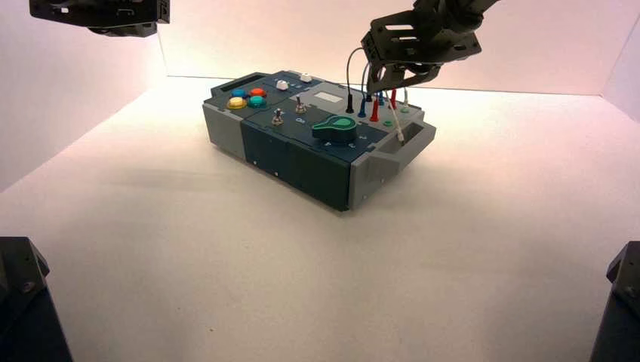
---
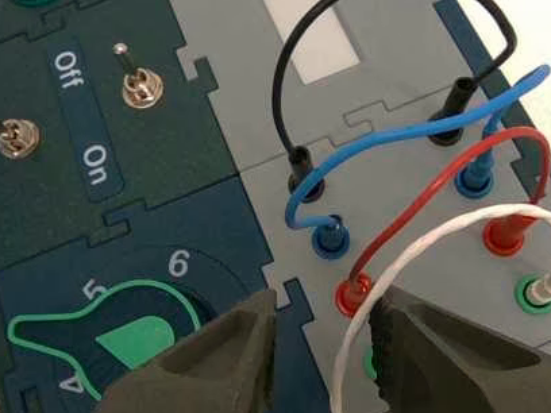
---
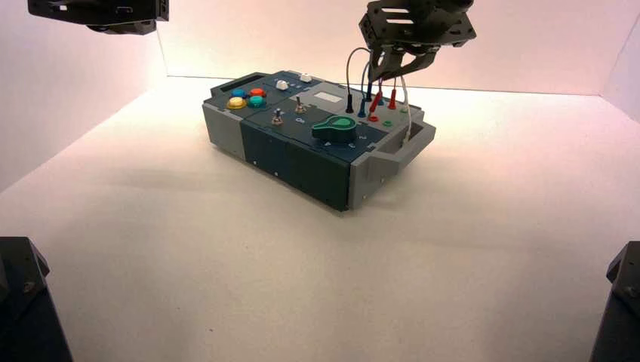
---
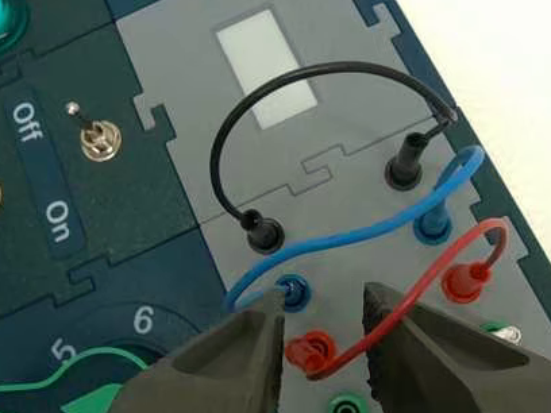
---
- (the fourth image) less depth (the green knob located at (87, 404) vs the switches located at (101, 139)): the green knob
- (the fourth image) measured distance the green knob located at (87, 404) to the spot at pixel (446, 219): 5.2 inches
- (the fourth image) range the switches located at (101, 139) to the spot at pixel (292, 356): 4.3 inches
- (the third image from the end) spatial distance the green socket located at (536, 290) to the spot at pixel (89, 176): 6.5 inches
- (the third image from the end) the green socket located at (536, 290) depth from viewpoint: 7.1 inches
